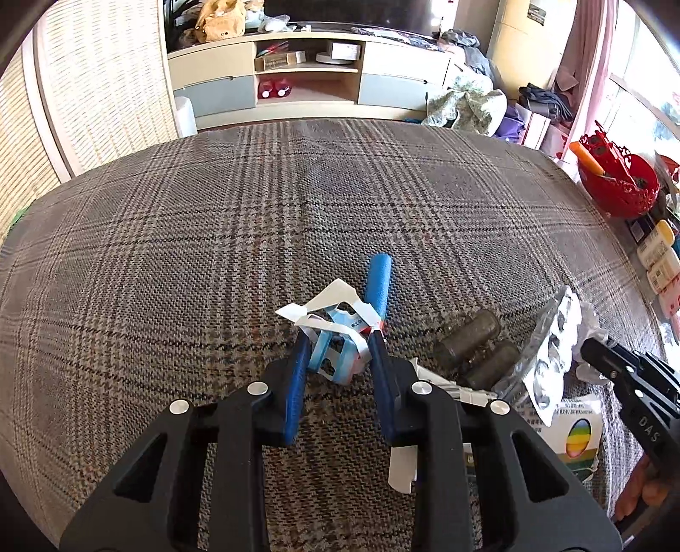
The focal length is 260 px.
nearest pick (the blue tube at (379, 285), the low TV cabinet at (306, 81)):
blue tube
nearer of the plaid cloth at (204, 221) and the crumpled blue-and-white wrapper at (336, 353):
crumpled blue-and-white wrapper
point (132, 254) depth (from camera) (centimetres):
14.9
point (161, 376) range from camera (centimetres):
10.8
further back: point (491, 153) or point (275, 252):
point (491, 153)
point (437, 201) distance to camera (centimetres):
20.7
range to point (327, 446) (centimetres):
10.1
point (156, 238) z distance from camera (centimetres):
15.9
